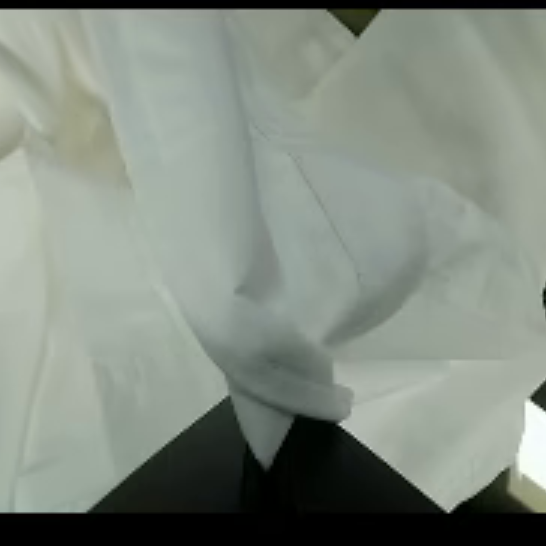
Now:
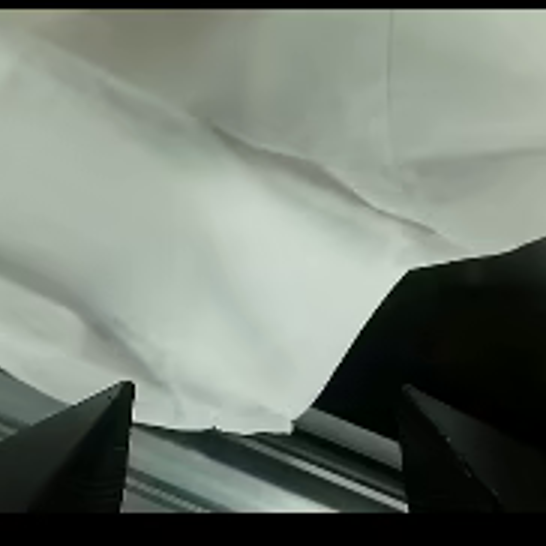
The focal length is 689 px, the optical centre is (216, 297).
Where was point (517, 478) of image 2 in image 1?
on the gripper
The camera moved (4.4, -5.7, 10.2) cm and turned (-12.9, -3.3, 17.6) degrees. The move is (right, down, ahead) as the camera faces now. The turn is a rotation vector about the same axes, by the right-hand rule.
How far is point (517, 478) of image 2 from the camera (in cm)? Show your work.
Same point in image 1: it moves with the camera, so can't triangulate
Depth by eye: about 12.0 cm
